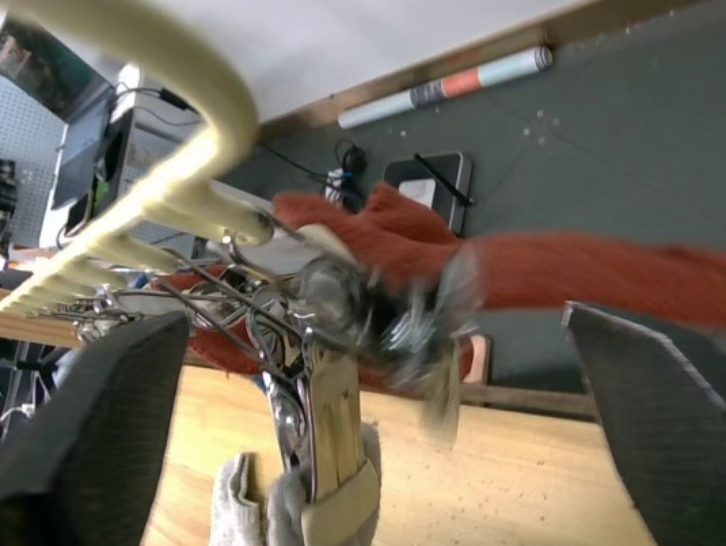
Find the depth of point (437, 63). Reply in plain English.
The camera is separated from point (437, 63) by 123.2 cm.
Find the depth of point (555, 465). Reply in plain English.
The camera is separated from point (555, 465) by 28.3 cm.
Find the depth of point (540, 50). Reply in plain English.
The camera is separated from point (540, 50) by 110.6 cm.
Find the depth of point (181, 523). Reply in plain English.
The camera is separated from point (181, 523) by 53.3 cm.
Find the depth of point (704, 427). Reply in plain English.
The camera is separated from point (704, 427) by 7.0 cm.
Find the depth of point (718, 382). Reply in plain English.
The camera is separated from point (718, 382) by 7.1 cm.
